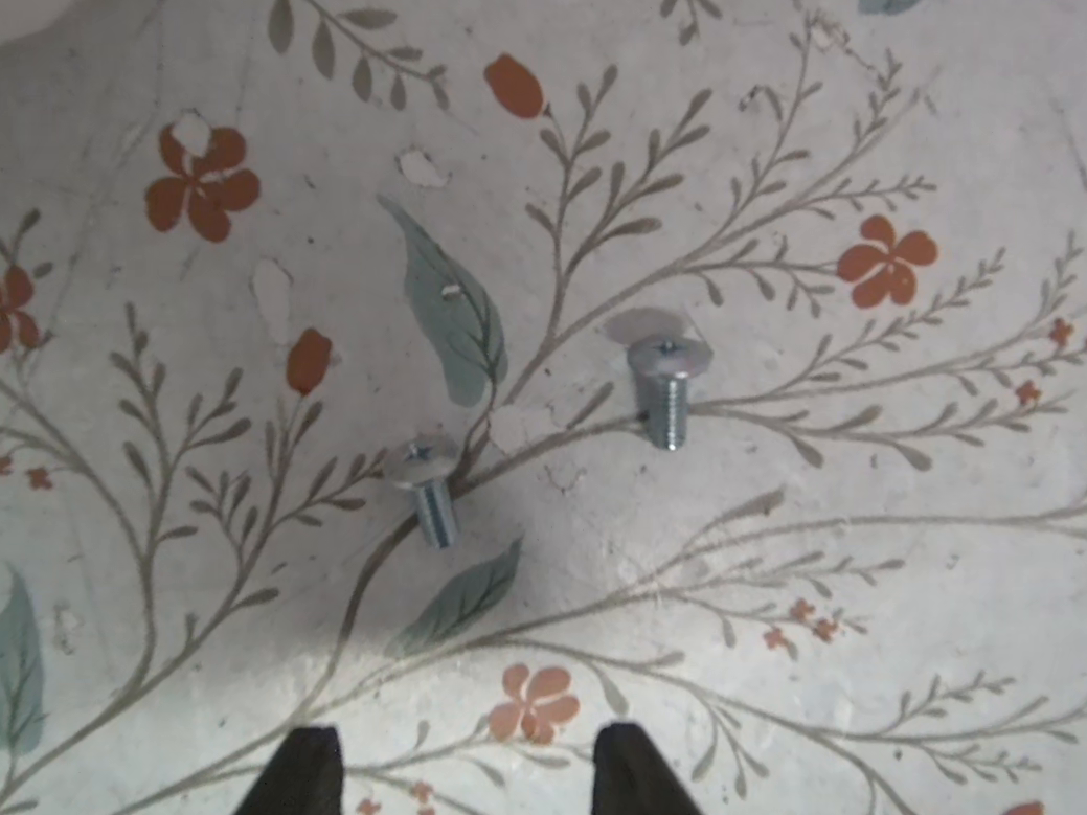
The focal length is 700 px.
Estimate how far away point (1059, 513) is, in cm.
11.7
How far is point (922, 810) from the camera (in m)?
0.127
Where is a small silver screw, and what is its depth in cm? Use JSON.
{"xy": [670, 358], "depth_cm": 11.0}
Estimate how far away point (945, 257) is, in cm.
10.9
